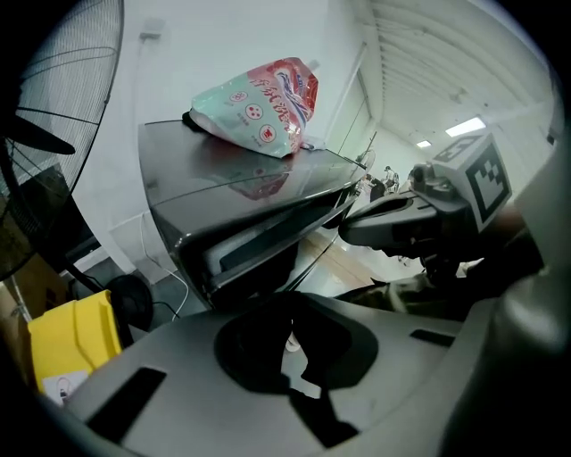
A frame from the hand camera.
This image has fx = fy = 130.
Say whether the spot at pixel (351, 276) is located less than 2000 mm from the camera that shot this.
yes
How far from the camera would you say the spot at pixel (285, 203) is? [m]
0.113 m
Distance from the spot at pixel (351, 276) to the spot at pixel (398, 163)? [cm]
430.1 cm
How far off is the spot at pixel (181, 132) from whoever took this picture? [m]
0.171 m
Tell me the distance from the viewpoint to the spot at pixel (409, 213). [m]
0.106 m
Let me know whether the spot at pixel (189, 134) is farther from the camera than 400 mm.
no
